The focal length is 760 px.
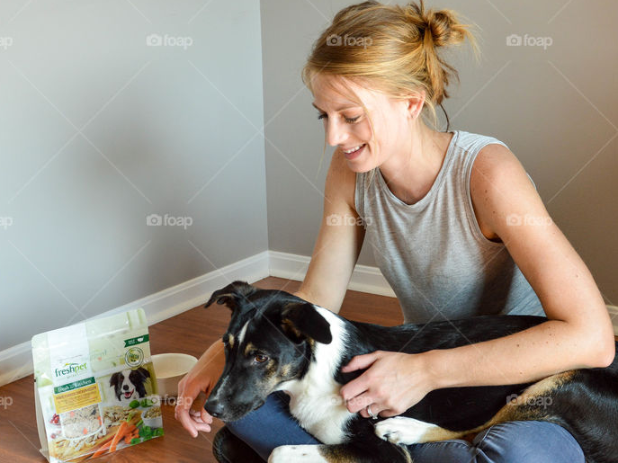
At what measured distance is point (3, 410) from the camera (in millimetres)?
2209

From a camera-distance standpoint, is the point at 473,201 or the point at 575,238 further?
the point at 575,238

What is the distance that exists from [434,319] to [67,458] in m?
0.96

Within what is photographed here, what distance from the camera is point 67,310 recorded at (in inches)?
101

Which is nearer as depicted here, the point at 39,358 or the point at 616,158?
the point at 39,358

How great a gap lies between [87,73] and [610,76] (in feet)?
5.66

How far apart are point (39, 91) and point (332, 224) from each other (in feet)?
3.59

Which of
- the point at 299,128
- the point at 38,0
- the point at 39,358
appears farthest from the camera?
the point at 299,128

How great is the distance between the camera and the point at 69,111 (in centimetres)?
247

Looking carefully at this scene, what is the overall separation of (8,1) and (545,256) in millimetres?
1709

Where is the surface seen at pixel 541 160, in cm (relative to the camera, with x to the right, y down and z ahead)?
(82, -25, 268)

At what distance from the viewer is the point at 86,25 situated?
2.50 meters

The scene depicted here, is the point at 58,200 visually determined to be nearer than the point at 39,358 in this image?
No

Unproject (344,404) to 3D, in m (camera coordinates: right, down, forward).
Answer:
(0.07, 0.34, 1.51)

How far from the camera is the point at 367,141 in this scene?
5.18ft

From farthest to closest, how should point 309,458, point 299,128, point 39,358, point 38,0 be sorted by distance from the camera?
point 299,128 → point 38,0 → point 39,358 → point 309,458

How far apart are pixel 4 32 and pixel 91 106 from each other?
1.21ft

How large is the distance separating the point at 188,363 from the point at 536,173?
138cm

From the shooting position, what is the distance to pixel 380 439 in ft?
4.92

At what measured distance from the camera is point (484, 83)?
2748 millimetres

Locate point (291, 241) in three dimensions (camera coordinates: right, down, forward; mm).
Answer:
(-75, 44, 3351)

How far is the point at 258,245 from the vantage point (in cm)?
338

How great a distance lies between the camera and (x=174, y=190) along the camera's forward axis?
2.89 metres
